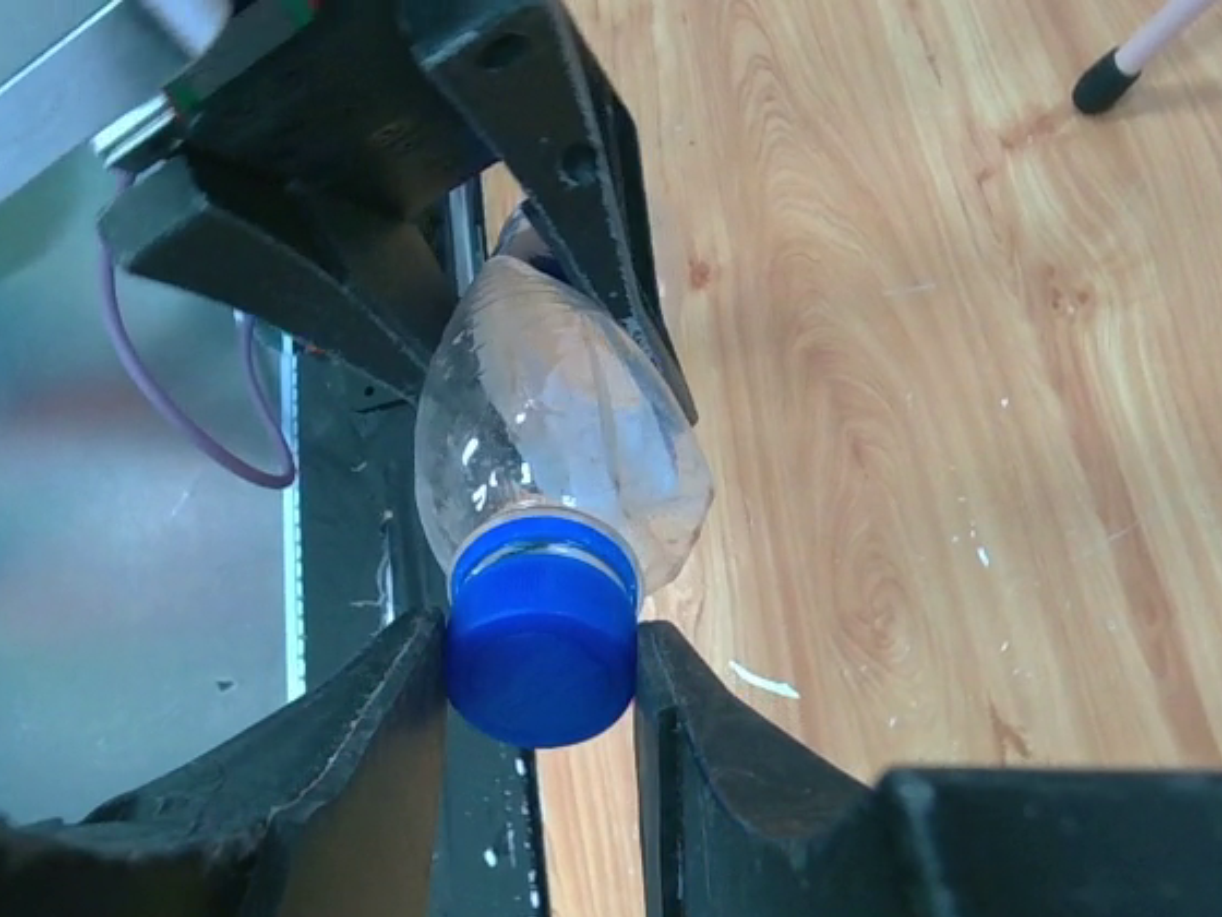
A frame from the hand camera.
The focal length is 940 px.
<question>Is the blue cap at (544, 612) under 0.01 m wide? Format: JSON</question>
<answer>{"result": false}</answer>
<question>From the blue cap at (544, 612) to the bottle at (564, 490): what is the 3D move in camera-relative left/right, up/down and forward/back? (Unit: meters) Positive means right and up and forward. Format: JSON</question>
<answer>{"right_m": 0.002, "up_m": 0.018, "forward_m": 0.029}</answer>
